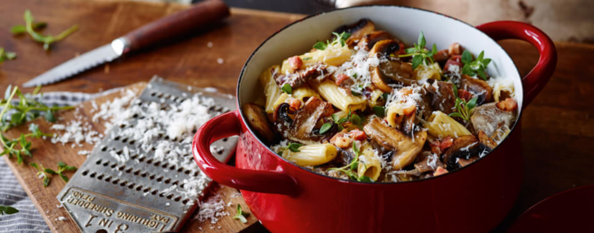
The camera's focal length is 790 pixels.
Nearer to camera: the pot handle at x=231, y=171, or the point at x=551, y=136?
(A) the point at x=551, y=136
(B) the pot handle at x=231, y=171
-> (B)
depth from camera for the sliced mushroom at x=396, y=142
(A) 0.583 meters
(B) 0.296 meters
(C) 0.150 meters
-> (A)
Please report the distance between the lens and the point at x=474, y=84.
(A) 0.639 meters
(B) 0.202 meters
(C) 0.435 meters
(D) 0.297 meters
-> (A)
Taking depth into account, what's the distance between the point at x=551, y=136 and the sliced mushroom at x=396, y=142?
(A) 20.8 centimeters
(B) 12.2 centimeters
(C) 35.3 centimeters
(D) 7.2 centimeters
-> (A)
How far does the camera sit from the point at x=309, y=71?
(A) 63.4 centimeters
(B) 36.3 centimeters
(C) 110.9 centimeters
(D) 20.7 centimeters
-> (A)
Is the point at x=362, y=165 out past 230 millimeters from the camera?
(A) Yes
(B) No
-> (A)
